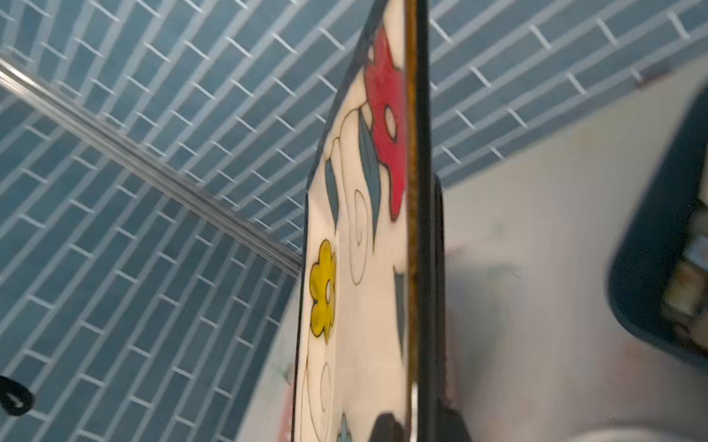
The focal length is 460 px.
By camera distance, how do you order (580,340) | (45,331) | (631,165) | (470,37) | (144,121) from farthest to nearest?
(144,121), (45,331), (470,37), (631,165), (580,340)

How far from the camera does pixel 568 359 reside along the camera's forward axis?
41.0cm

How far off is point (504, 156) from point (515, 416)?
1.243 ft

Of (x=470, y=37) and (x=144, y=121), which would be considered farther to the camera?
(x=144, y=121)

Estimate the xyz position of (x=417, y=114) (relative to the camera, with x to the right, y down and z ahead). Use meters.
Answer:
(0.013, -0.020, 0.088)

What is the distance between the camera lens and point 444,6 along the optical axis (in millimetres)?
532

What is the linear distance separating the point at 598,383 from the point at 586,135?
29.0 centimetres

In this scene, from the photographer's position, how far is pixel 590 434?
36.2 cm

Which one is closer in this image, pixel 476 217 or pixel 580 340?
pixel 580 340

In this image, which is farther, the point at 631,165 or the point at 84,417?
the point at 84,417

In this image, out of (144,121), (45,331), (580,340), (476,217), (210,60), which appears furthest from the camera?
(144,121)

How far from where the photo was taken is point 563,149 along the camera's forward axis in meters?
0.556

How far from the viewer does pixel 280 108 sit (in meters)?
0.751

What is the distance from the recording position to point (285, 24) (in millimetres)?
625

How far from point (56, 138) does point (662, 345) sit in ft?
3.083

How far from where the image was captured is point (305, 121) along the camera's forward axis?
75.7 cm

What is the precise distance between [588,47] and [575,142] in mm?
110

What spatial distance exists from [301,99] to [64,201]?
17.44 inches

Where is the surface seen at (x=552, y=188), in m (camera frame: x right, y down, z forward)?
(0.248, -0.038, 0.539)

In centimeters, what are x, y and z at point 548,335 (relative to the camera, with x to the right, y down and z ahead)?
(19.1, 10.2, 43.9)

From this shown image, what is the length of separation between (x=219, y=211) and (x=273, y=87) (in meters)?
0.360

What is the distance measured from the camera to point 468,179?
0.698 meters

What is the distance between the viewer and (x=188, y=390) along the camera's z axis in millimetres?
881
